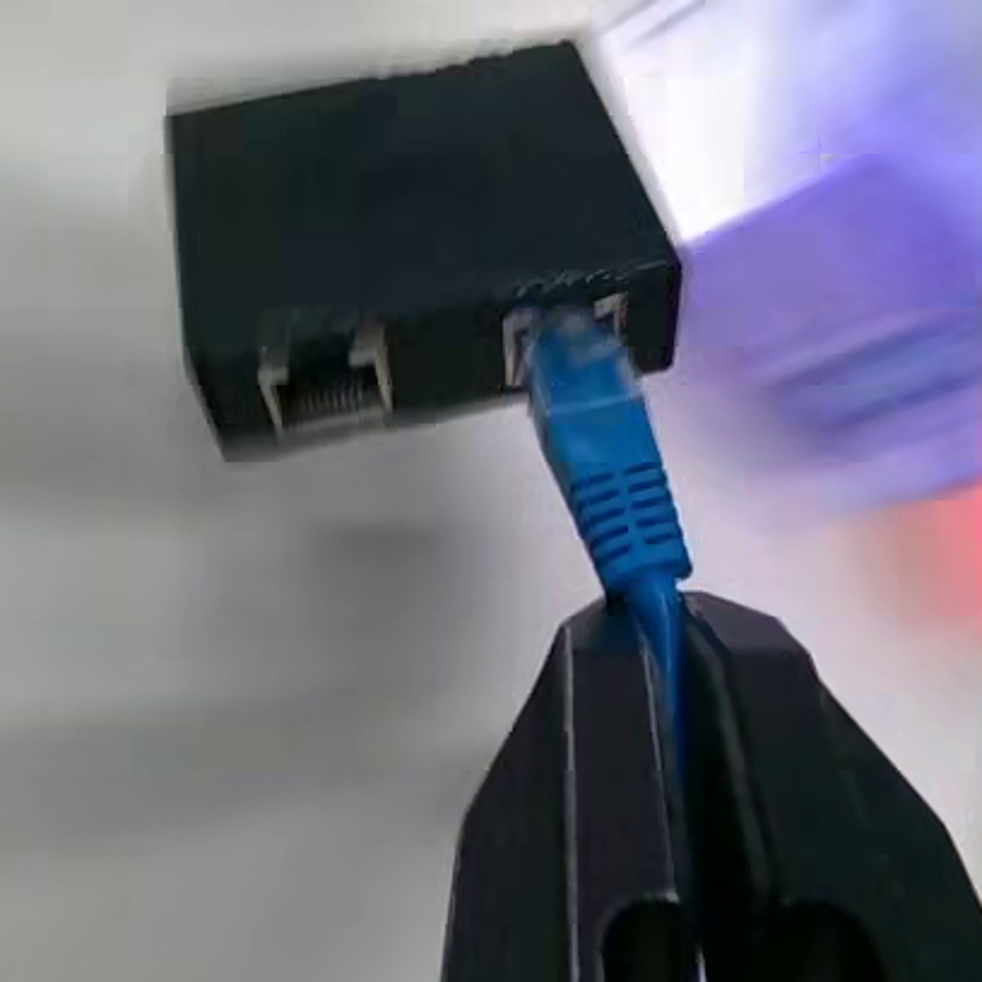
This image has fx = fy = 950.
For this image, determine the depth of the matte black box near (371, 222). 10.4 centimeters
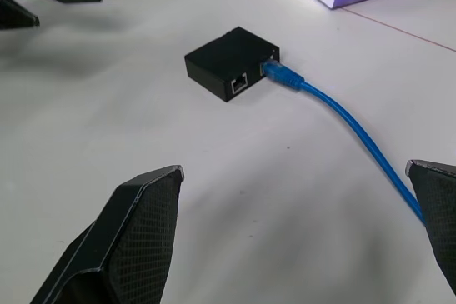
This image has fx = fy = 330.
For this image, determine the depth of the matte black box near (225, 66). 22.6 centimeters
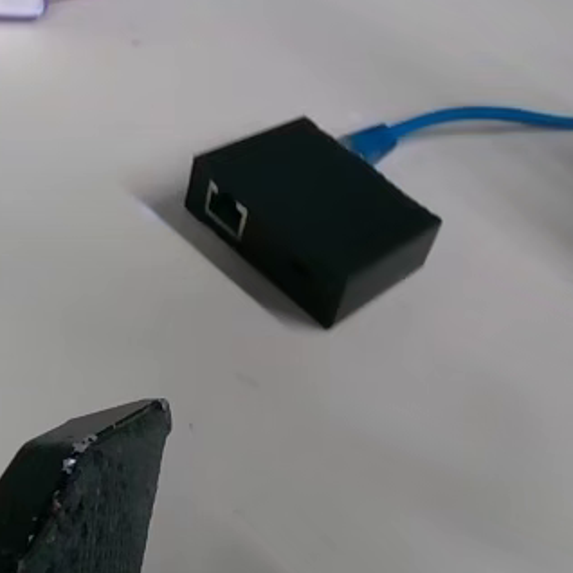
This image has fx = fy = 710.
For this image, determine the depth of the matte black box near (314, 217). 18.1 centimeters
